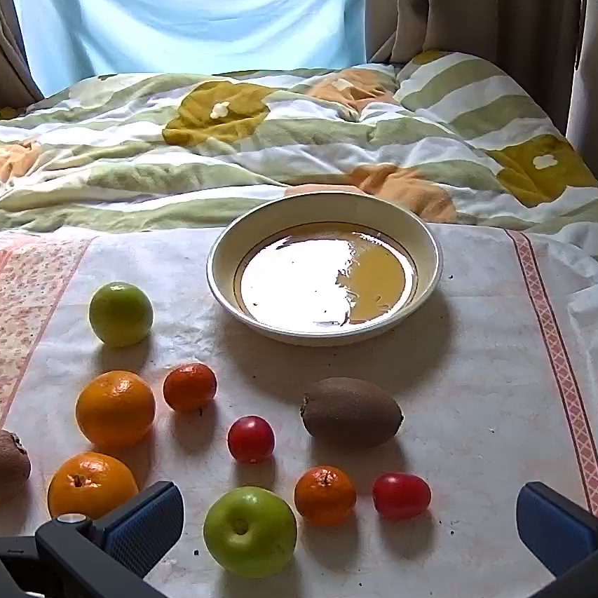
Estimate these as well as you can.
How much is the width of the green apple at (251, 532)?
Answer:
5 cm.
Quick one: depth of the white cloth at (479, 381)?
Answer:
39 cm.
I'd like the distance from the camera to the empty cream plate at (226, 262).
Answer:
45 cm.
